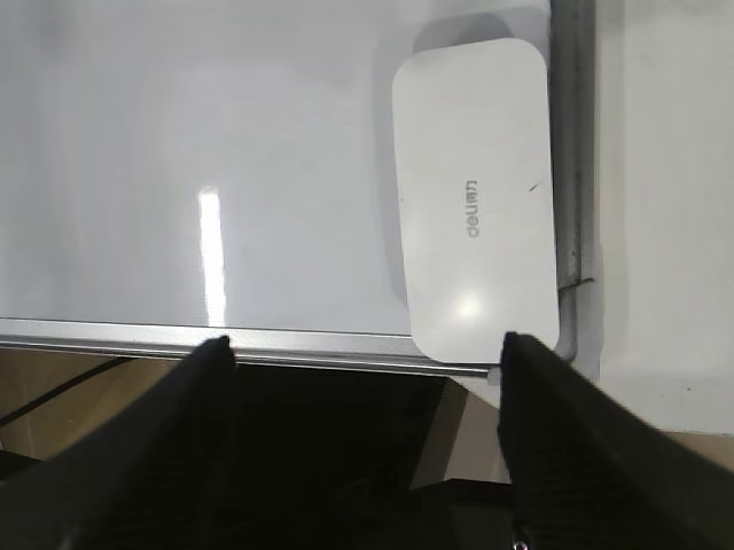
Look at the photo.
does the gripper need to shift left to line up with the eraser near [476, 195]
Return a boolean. false
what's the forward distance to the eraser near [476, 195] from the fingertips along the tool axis 4.7 inches
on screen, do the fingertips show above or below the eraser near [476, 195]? below
